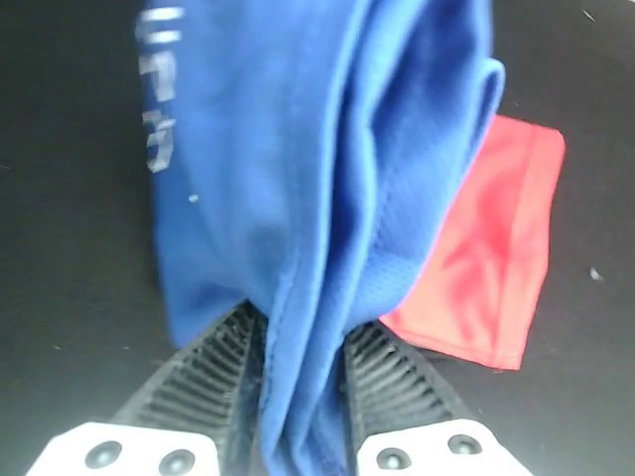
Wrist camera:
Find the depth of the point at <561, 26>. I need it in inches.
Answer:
13.4 in
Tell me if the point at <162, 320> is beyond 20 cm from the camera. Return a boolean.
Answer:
true
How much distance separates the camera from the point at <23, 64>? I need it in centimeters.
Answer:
25.9 cm
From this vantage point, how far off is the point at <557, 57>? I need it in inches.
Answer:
13.4 in
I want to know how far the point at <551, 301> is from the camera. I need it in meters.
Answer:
0.340 m
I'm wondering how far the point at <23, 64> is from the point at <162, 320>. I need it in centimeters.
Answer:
16.9 cm
